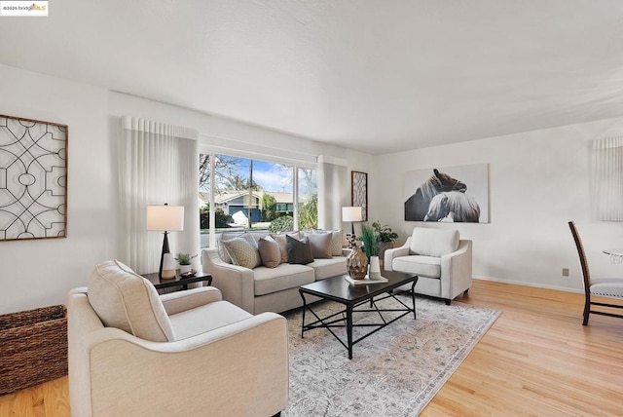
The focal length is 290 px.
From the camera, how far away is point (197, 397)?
1211mm

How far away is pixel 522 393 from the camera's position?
6.02 feet

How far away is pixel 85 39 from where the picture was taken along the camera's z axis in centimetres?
196

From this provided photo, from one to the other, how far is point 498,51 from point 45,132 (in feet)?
12.3

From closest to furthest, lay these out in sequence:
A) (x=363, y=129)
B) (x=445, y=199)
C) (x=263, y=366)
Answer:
(x=263, y=366), (x=363, y=129), (x=445, y=199)

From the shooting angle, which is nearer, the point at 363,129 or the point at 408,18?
the point at 408,18

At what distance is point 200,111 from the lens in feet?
11.4

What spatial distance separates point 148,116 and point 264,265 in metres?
2.07

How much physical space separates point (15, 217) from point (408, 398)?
325cm

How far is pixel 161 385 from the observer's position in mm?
1128

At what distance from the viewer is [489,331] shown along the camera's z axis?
2.75m

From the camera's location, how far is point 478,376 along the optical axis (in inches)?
79.7

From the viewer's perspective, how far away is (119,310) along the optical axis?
1.20 meters

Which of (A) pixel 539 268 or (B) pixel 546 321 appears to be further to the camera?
(A) pixel 539 268

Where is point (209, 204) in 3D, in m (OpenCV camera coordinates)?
(-1.33, -0.06, 3.74)

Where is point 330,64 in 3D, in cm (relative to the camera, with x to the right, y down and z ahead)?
(15, -115, 230)

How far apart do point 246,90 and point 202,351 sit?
2371 millimetres

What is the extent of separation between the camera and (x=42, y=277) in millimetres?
2445

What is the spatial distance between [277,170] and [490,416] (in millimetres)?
3793

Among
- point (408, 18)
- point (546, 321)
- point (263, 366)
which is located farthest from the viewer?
point (546, 321)

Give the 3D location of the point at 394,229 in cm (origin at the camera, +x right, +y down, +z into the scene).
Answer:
(171, 43, 591)

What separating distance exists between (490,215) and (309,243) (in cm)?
313

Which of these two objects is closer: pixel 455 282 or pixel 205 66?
pixel 205 66
